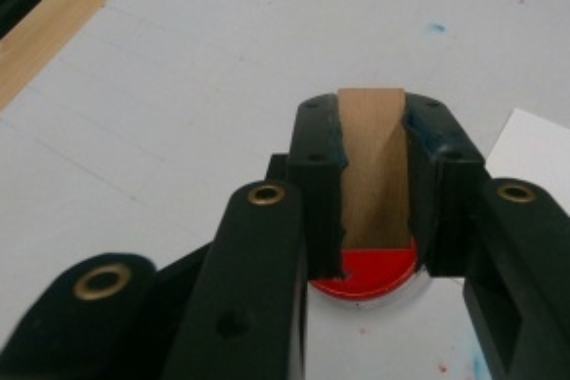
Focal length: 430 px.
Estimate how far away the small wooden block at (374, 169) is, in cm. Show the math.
Actual span ≈ 4.0 cm
Edge pixels: (372, 88), (377, 246)
Span in the image = sqrt((377 - 372)^2 + (246 - 88)^2) = 158 px
Depth = focal length * actual span / span in the image = 430 * 4.0 / 158 = 10.9 cm
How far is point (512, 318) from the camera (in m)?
0.07
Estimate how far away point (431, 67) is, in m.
0.27
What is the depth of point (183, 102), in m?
0.29
